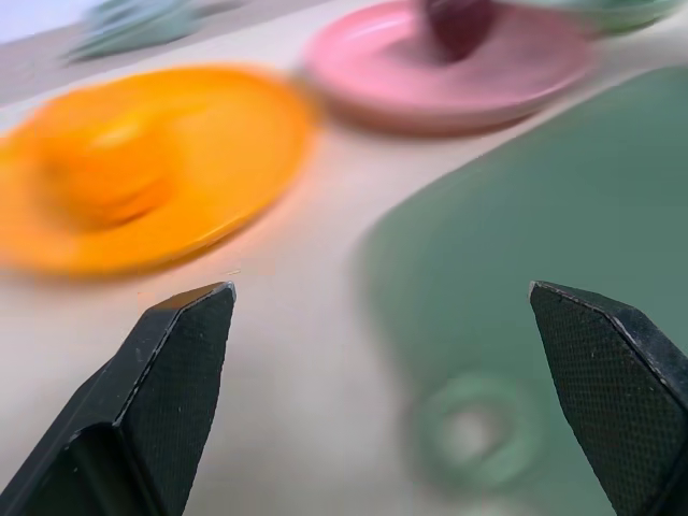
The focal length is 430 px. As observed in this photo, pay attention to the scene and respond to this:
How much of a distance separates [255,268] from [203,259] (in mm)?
28

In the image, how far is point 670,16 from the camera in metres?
0.325

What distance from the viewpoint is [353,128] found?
0.266 m

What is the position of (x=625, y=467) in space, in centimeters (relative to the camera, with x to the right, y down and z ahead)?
(4.6, 3.4, 6.8)

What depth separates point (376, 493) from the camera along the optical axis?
125 millimetres

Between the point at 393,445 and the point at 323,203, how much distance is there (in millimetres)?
127

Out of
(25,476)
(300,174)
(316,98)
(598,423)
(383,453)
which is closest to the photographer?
(25,476)

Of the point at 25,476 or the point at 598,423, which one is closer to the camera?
the point at 25,476

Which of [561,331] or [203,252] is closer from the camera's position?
[561,331]

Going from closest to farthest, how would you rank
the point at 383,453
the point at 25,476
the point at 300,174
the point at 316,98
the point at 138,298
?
1. the point at 25,476
2. the point at 383,453
3. the point at 138,298
4. the point at 300,174
5. the point at 316,98

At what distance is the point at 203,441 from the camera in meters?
0.077

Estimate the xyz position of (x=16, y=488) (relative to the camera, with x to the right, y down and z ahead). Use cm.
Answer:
(-4.0, 2.8, 5.1)

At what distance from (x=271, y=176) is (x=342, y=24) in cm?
18.1

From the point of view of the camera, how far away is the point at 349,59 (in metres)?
0.311

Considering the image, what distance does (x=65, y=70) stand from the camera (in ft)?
1.309

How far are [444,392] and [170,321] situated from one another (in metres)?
0.102

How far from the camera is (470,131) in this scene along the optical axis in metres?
0.251

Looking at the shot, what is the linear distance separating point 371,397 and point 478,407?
36mm

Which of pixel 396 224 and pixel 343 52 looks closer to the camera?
pixel 396 224

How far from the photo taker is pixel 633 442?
6.6 cm

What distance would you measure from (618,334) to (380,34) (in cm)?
33.2

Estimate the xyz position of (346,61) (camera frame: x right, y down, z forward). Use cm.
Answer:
(0.2, -14.5, 30.8)

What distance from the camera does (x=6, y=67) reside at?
16.68 inches
